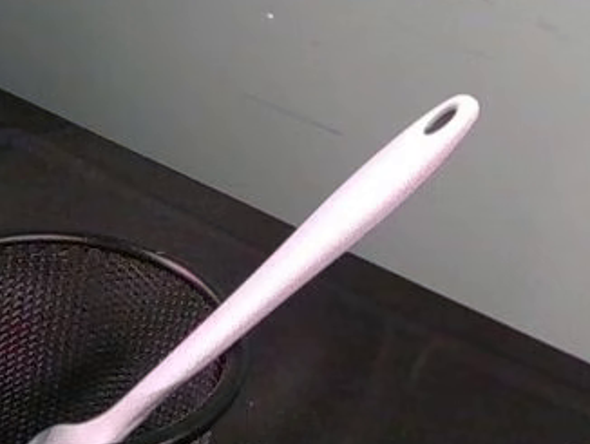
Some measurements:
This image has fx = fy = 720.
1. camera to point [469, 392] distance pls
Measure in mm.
About 362 millimeters.
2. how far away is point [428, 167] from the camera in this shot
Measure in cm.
About 17.9 centimeters.
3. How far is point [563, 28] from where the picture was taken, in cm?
About 62.7 centimeters.
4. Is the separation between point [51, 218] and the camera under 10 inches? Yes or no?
No.
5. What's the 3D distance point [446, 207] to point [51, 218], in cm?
About 44.8 centimeters.
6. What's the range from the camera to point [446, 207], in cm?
About 74.1 centimeters.
